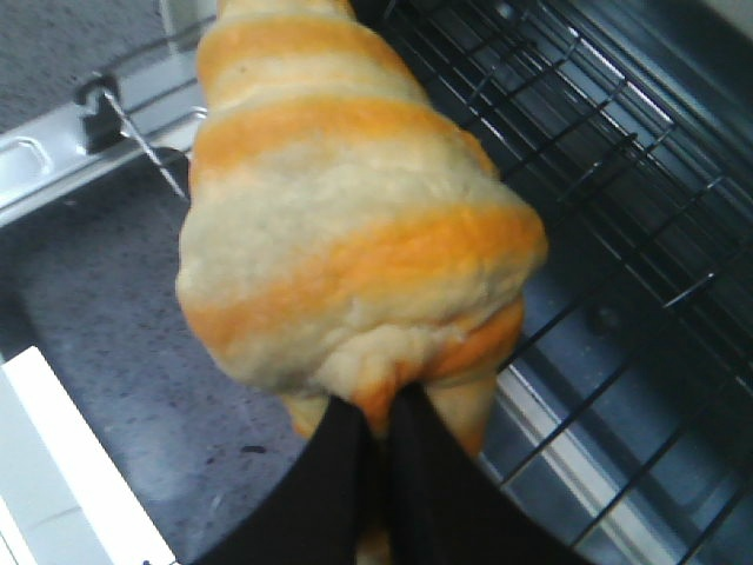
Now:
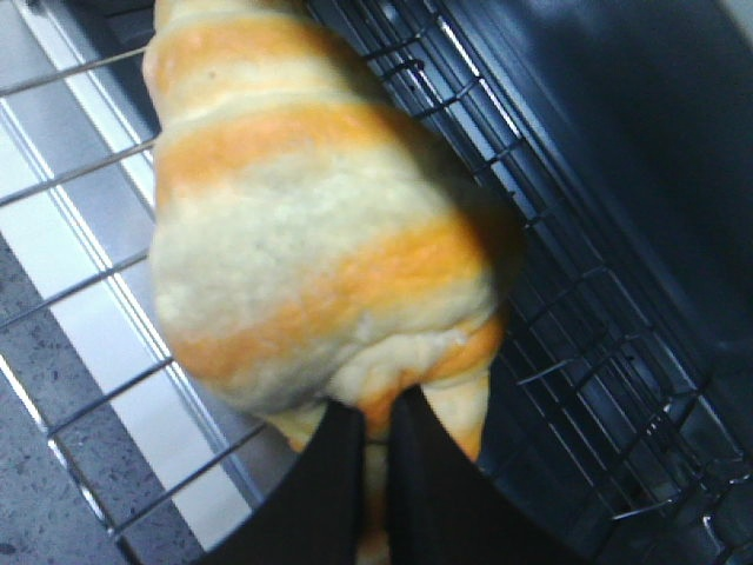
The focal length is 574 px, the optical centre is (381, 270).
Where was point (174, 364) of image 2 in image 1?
hidden
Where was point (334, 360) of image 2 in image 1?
moved
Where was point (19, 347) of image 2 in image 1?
hidden
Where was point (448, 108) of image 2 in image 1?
[561, 72]
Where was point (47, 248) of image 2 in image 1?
hidden
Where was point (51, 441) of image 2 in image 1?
hidden
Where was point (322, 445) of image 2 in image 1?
on the gripper
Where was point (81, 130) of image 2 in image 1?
hidden
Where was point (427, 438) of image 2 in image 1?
on the gripper
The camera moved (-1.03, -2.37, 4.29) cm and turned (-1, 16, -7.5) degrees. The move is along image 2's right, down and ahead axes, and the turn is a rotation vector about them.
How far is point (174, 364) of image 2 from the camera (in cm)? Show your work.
In image 1: hidden, so can't triangulate
Estimated depth ≈ 15.5 cm
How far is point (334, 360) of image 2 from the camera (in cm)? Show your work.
In image 1: it moved, so can't triangulate
Estimated depth ≈ 9.9 cm
